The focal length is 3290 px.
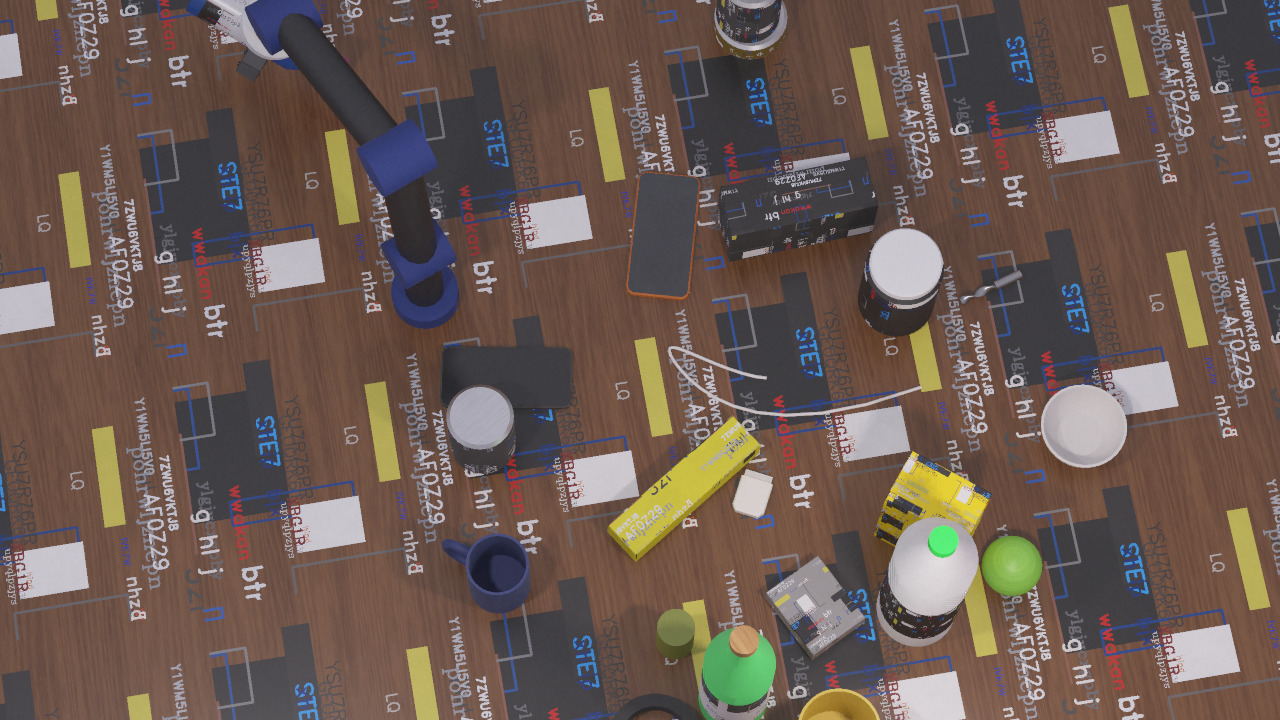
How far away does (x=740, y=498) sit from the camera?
3.683m

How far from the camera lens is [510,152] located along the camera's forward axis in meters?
3.813

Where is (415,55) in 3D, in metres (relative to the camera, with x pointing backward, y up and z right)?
(-3.848, 0.356, -0.262)

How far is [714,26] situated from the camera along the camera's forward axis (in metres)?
3.843

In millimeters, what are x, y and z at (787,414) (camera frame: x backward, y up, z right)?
(-3720, -62, 167)

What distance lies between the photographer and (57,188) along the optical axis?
3794 mm

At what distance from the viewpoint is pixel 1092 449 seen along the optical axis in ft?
12.177

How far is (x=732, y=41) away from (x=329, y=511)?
0.718 meters

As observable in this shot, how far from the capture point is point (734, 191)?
370.6 cm

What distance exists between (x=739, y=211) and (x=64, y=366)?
78.4 cm

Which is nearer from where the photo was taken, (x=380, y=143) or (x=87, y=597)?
(x=380, y=143)

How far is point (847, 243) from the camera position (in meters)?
3.785

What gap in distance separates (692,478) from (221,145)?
0.679m

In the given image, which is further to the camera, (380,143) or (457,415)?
(457,415)

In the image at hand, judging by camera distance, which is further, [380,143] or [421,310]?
[421,310]

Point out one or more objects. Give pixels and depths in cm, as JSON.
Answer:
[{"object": "jar", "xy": [900, 282], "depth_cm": 362.4}, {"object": "bowl", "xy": [1083, 426], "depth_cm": 371.9}]

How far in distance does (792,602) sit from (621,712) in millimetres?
225

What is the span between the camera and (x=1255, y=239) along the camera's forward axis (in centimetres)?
379.2
